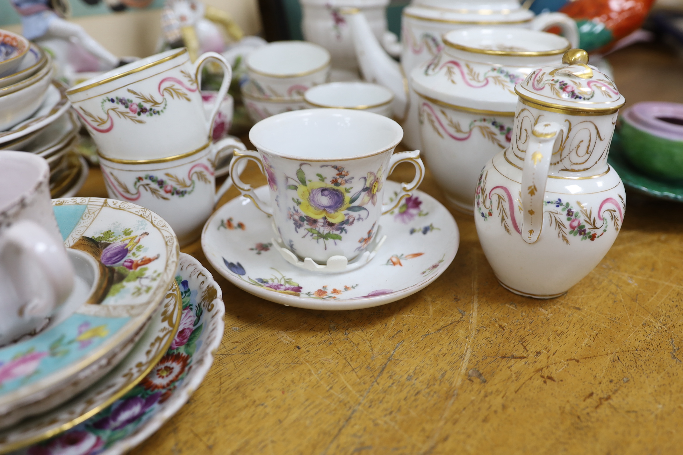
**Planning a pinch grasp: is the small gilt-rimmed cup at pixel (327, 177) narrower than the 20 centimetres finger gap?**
yes

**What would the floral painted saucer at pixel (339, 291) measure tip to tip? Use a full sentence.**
The object referred to as the floral painted saucer at pixel (339, 291) is roughly 13.4 centimetres long.

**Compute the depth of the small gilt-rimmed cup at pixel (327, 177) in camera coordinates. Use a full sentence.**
Seen from the camera, the small gilt-rimmed cup at pixel (327, 177) lies at a depth of 28.8 centimetres.

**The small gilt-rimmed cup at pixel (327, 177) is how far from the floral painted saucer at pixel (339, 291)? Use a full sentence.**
The direct distance between the floral painted saucer at pixel (339, 291) and the small gilt-rimmed cup at pixel (327, 177) works out to 5.8 centimetres.

